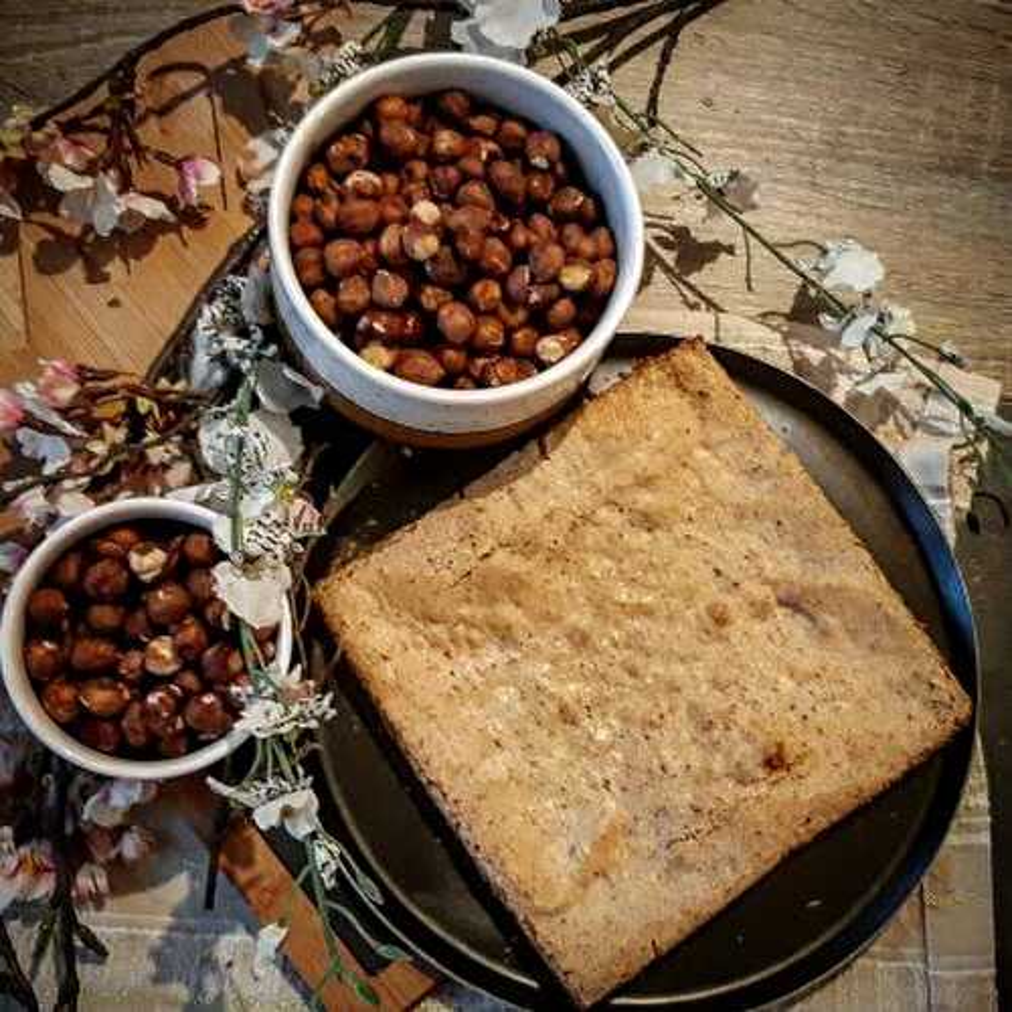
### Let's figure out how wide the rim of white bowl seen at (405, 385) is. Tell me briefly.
About 12.9cm, judging by the image.

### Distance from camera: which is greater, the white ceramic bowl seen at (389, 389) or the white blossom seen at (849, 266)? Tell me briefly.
The white blossom is the more distant one.

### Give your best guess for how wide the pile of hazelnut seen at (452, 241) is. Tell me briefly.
About 11.4cm.

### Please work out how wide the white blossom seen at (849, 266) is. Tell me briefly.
About 2.6cm, judging by the image.

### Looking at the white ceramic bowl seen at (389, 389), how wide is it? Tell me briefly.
Around 12.8cm across.

